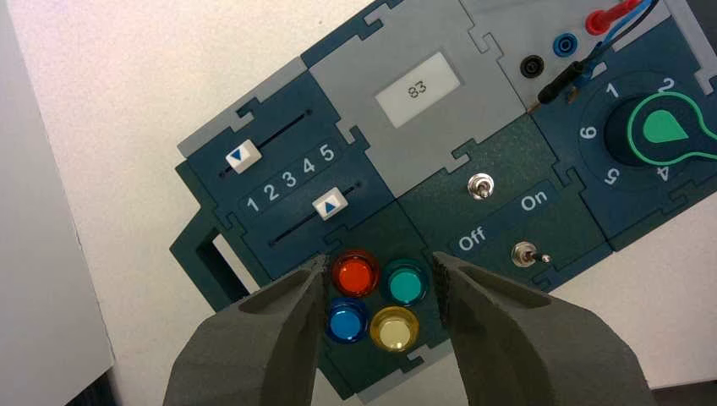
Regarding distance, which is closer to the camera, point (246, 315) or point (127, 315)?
point (246, 315)

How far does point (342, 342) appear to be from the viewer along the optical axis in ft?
0.800

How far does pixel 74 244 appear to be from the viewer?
0.336 m

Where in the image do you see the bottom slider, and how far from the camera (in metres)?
(330,204), 0.224 metres

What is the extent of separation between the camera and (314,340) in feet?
0.382

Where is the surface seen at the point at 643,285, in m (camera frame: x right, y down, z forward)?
(0.249, 0.071, 0.316)

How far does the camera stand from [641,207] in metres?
0.231

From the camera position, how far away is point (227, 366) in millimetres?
70

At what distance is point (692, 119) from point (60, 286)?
0.472m

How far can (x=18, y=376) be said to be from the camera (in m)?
0.264

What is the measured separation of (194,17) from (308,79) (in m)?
0.160

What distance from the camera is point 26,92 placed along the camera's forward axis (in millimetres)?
319

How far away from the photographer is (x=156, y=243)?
338 mm

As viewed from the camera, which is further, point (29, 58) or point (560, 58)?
point (29, 58)

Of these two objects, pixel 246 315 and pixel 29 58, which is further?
pixel 29 58

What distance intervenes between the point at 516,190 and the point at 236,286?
20.4cm

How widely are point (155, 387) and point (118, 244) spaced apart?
146 mm

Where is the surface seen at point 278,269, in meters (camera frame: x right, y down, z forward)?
(-0.053, 0.044, 0.245)
